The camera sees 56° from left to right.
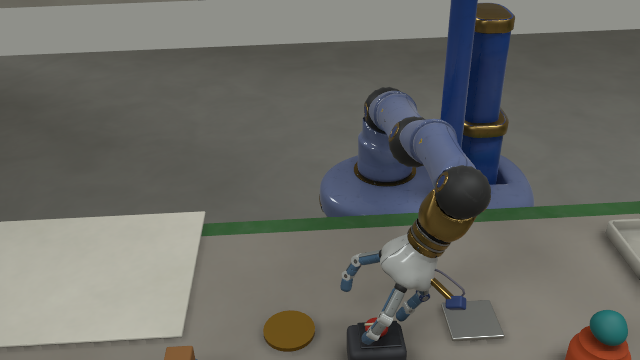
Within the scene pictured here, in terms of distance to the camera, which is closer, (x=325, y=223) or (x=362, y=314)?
(x=362, y=314)

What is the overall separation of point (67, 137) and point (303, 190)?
1.539m

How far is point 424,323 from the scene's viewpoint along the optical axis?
106.6 cm

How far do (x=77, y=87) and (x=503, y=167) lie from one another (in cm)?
347.2

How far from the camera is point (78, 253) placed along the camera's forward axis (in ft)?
4.101

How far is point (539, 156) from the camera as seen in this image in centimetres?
324.4

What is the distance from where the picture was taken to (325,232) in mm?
1300

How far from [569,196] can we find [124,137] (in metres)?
2.449

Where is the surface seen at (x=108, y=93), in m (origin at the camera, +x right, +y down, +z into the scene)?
(-1.432, -0.586, 4.112)

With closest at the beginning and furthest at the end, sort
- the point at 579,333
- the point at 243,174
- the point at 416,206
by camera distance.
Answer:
the point at 579,333, the point at 416,206, the point at 243,174

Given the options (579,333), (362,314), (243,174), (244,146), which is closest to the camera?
(579,333)

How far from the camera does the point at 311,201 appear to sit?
2.932m

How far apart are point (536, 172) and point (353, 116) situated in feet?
3.752

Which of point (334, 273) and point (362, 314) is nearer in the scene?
point (362, 314)

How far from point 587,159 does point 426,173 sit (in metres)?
2.017

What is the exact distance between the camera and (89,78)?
435.1 centimetres

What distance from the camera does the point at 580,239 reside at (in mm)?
1257

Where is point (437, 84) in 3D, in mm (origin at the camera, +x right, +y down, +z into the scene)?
(794, -645, 4102)

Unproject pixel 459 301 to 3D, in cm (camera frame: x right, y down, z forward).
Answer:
(19.7, 17.1, 85.7)

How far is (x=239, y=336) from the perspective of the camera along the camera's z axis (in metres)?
1.051

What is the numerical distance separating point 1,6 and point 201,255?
5.841 meters

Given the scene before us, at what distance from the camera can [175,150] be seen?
340.3 centimetres

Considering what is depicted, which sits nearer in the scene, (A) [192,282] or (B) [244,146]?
(A) [192,282]
